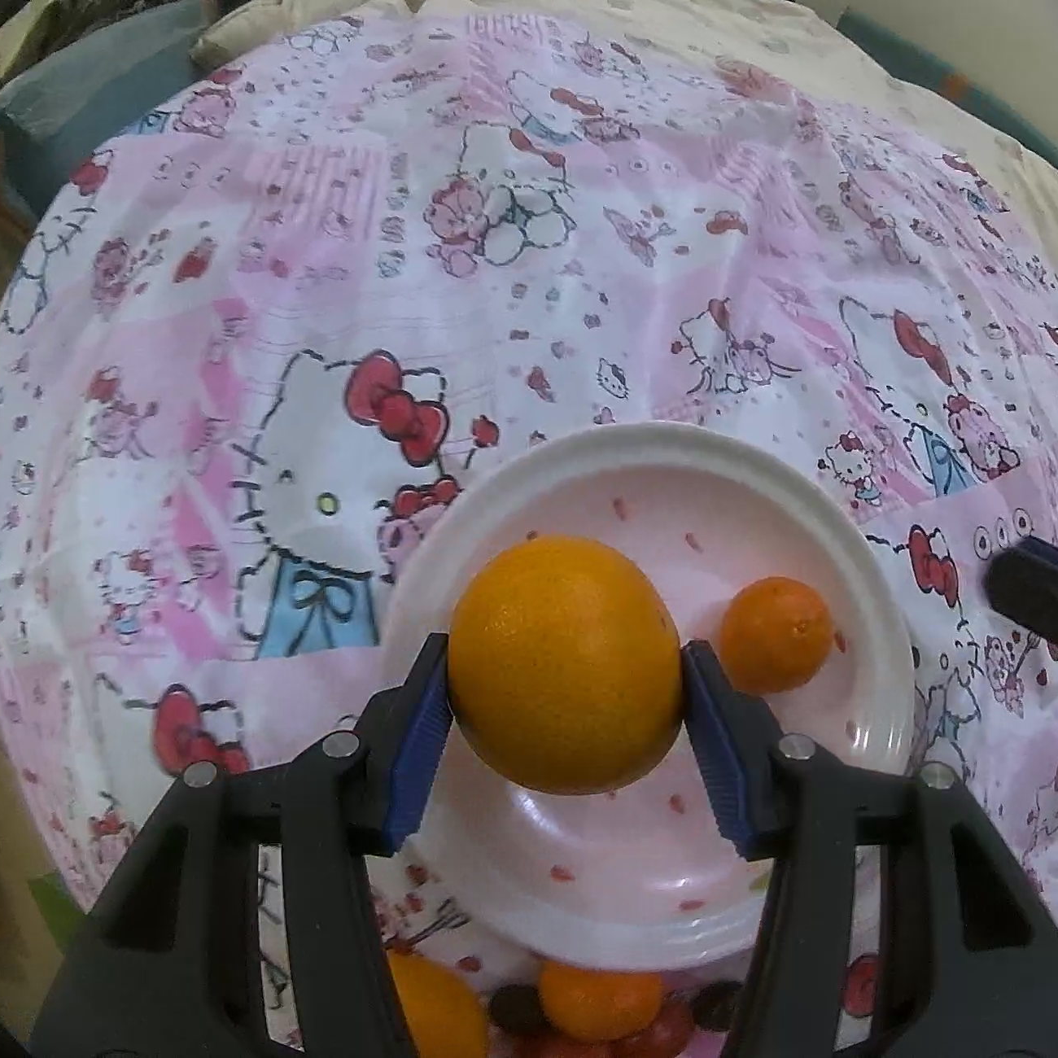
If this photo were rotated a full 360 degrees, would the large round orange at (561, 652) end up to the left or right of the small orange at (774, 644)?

left

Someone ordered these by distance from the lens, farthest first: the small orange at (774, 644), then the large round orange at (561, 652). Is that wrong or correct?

correct

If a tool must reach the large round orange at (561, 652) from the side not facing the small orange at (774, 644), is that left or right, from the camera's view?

left

